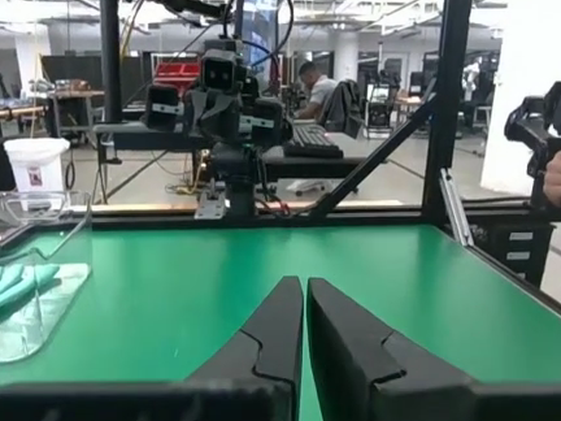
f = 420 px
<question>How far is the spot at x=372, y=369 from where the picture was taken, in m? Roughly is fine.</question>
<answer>Roughly 0.06 m.</answer>
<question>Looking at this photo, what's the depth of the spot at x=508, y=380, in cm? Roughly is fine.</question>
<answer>I'd estimate 37 cm.</answer>
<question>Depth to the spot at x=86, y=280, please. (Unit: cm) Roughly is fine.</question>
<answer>Somewhere near 55 cm.</answer>
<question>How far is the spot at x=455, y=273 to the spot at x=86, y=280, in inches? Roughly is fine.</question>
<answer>Roughly 20 in.</answer>
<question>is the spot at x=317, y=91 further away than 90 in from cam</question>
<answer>yes</answer>
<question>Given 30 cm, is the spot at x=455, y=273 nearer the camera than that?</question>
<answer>no</answer>
